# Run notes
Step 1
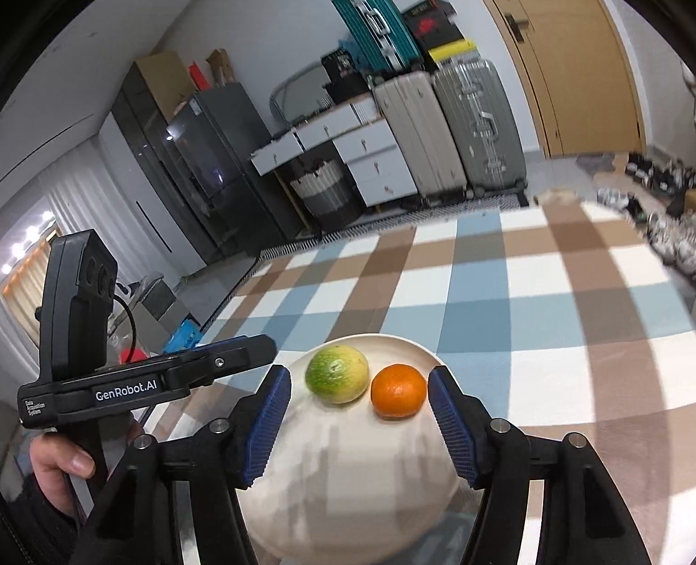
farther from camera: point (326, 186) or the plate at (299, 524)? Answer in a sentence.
That's point (326, 186).
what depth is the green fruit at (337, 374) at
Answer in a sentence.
That's 216 mm.
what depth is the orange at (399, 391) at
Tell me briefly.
Approximately 189 mm.
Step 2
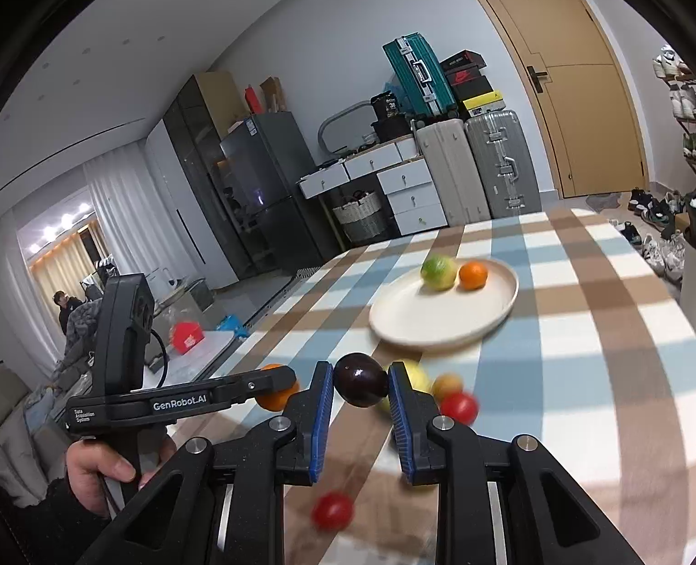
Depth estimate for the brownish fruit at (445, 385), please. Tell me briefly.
225 mm or so.
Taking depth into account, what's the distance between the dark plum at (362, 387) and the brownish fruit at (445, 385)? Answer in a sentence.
It comes to 138 mm.
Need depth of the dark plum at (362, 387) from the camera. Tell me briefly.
Somewhere near 120 mm.
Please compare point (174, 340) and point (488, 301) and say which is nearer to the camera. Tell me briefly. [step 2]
Closer: point (488, 301)
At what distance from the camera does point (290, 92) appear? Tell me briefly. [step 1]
About 1977 mm from the camera.
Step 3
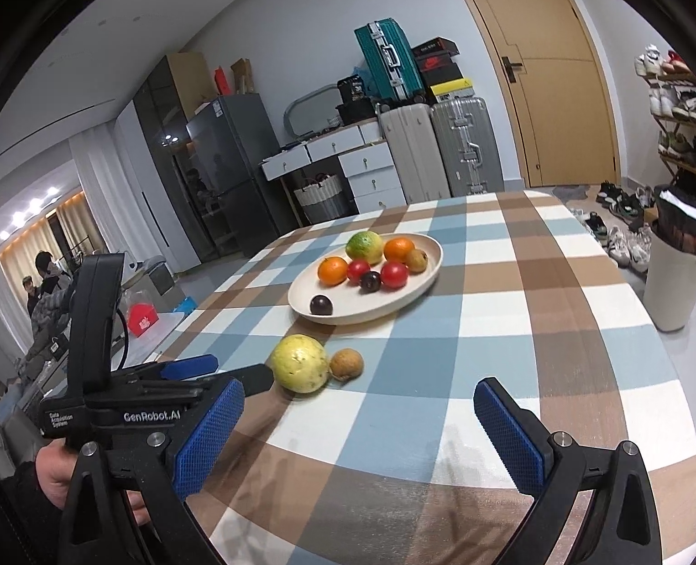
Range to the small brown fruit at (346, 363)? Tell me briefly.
About 226 mm from the camera.
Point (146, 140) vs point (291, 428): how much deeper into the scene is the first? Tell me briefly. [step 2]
By about 2640 mm.
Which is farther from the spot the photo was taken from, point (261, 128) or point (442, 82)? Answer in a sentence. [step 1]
I'd go with point (261, 128).
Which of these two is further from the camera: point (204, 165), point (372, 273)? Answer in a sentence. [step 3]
The more distant is point (204, 165).
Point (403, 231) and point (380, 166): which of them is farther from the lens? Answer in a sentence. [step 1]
Point (380, 166) is further.
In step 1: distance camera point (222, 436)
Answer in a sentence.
It's about 69 mm away.
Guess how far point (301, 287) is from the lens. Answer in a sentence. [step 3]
The camera is 394 mm from point (301, 287).
